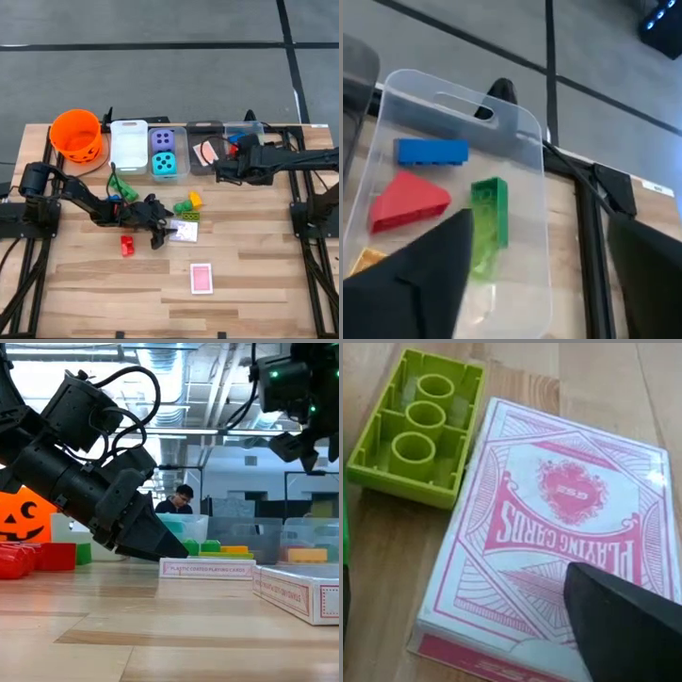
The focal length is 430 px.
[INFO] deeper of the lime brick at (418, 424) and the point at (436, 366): point at (436, 366)
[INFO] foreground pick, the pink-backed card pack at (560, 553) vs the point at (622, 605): point at (622, 605)
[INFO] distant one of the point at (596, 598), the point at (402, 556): point at (402, 556)
